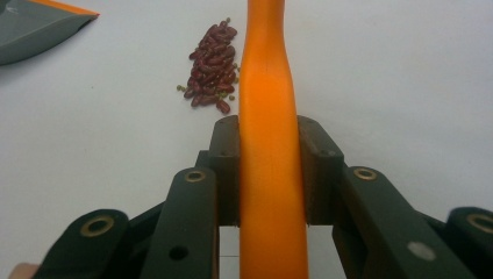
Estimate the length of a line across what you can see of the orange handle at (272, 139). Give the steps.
Physical size ≈ 1.8 cm
Edges: (241, 139), (298, 139)
Size in the image = 298 - 241 = 57 px
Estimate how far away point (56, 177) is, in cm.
21.3
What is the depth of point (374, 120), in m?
0.195
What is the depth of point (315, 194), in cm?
7.5
